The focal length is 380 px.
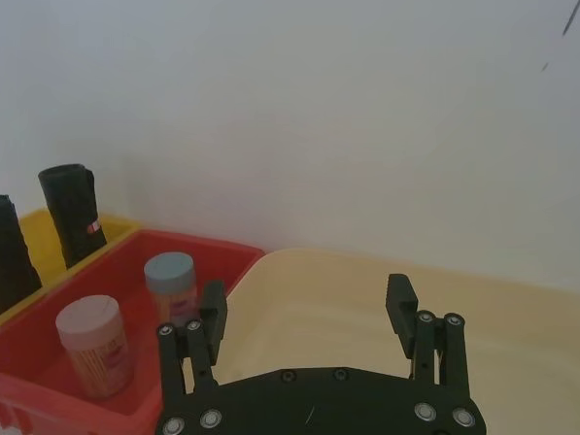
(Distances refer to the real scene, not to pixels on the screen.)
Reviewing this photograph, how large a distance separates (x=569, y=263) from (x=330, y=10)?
0.326 m

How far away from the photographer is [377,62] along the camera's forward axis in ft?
1.142

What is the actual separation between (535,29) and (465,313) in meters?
0.273

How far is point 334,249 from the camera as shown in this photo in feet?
1.448

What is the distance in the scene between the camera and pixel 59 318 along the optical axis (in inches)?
12.61

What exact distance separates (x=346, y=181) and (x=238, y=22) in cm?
19.2

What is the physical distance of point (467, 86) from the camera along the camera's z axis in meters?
0.332

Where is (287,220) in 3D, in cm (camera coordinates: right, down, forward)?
(-0.3, 0.4, 44.9)

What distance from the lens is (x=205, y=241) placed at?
470 millimetres

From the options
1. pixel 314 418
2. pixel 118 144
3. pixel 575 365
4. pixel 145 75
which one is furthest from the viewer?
pixel 118 144

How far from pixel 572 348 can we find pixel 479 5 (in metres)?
0.329

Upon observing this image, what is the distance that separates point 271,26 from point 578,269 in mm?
373

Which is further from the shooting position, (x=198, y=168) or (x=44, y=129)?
(x=44, y=129)

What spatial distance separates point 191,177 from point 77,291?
0.584 ft

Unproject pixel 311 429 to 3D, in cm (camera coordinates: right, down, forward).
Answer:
(0.6, 5.6, 10.1)

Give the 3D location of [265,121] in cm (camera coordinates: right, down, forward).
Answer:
(-2.6, -10.2, 40.7)

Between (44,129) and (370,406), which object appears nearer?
(370,406)

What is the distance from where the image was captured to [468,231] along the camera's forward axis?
380 mm

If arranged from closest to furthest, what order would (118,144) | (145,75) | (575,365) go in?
(575,365) < (145,75) < (118,144)

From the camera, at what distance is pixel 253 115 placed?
0.409 m

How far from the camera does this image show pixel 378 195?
399 mm

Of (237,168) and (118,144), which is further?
(118,144)

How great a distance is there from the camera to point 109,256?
17.28 inches
